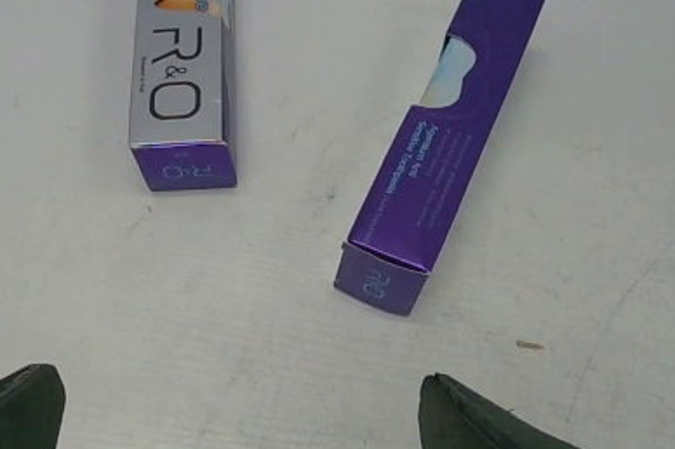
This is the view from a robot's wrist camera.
Question: The purple carton at column 406, row 218 sideways from the fingers: how far?
Answer: Approximately 66 millimetres to the right.

Question: fingertips to the purple carton at column 406, row 218, forward component along the gripper's axis only?
Answer: The purple carton at column 406, row 218 is 138 millimetres ahead.

